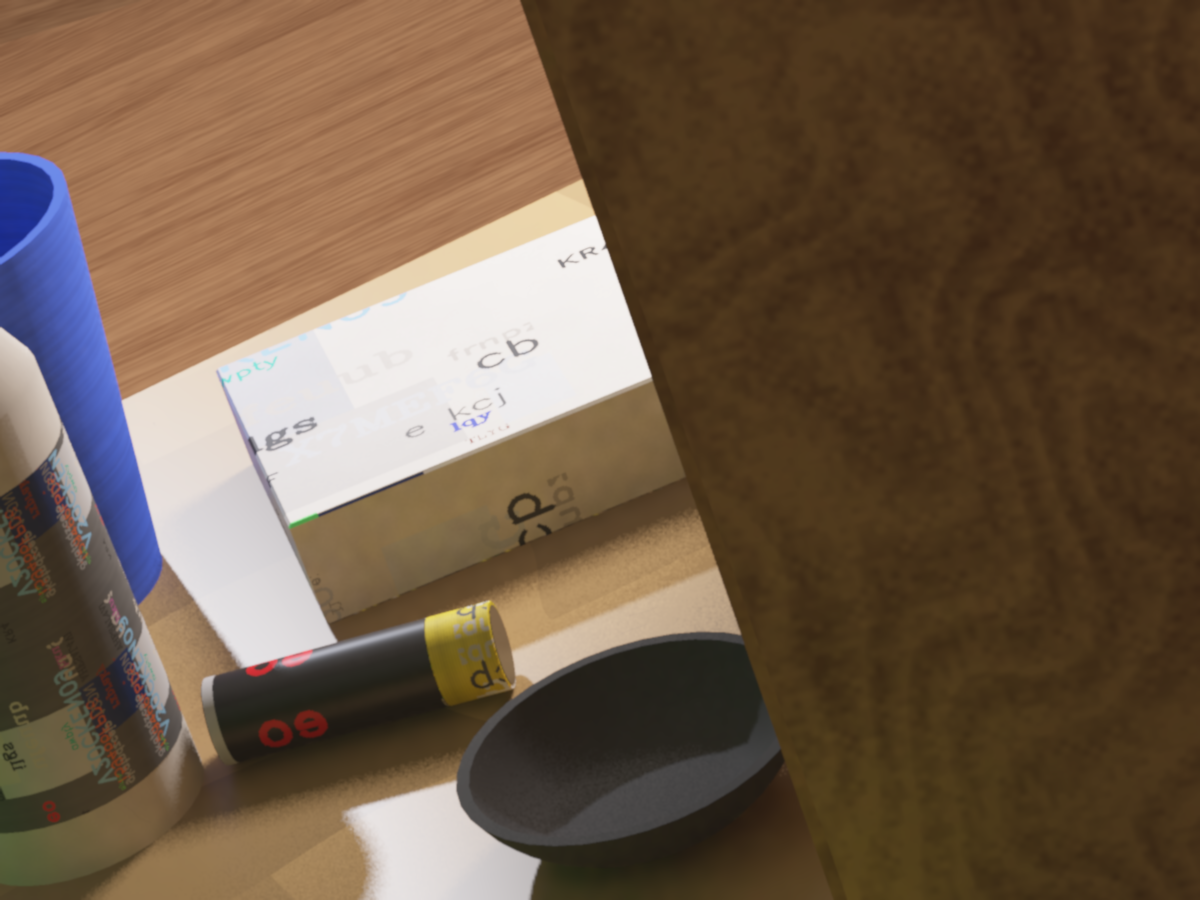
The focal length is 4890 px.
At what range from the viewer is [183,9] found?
3913 millimetres

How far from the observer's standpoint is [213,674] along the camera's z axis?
1.176m

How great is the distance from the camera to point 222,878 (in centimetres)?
109.3

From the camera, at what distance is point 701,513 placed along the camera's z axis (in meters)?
0.869

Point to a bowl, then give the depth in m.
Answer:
[624, 753], 1.078 m

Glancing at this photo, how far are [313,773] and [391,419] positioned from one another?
0.113 meters

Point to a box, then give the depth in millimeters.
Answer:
[454,421], 1187 millimeters

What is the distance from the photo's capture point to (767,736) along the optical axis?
105.8cm

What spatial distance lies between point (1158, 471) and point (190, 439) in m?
0.482

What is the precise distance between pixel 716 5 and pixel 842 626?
123 millimetres

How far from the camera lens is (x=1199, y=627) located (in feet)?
2.857

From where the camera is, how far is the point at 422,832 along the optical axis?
1.084 meters

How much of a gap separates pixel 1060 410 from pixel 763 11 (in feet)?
0.300

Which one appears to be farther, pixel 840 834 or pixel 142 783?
pixel 142 783

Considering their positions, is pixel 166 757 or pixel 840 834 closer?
pixel 840 834

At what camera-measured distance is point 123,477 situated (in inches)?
47.60

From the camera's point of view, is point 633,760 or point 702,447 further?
point 633,760

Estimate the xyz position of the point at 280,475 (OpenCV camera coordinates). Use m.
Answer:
(-0.078, 0.006, 1.190)

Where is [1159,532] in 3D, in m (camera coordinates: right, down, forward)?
(0.099, 0.015, 0.862)
